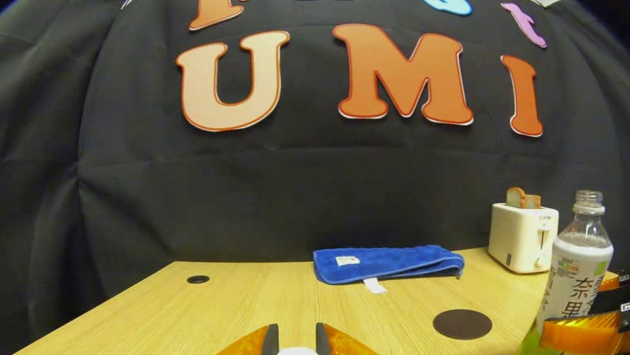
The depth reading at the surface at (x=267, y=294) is 45.8 centimeters.
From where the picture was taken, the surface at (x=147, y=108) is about 58.3 centimeters away.
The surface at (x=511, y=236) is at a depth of 46.2 centimeters.
